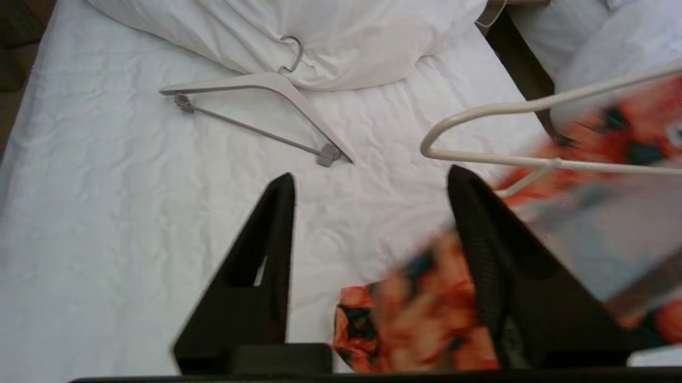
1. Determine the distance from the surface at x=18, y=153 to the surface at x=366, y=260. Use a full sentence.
The distance separating the surface at x=18, y=153 and the surface at x=366, y=260 is roughly 685 millimetres.
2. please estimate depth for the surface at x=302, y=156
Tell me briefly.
The depth at the surface at x=302, y=156 is 734 millimetres.
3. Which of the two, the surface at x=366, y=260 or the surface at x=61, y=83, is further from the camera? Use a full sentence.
Comparing how far the surface at x=366, y=260 and the surface at x=61, y=83 are from the camera, the farther is the surface at x=61, y=83.
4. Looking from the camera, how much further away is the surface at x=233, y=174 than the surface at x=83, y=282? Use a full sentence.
Measured from the camera, the surface at x=233, y=174 sits behind the surface at x=83, y=282 by 144 millimetres.
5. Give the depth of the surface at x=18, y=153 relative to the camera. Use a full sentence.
The range from the camera to the surface at x=18, y=153 is 654 millimetres.
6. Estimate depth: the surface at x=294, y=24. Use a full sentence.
The surface at x=294, y=24 appears at a camera distance of 764 millimetres.
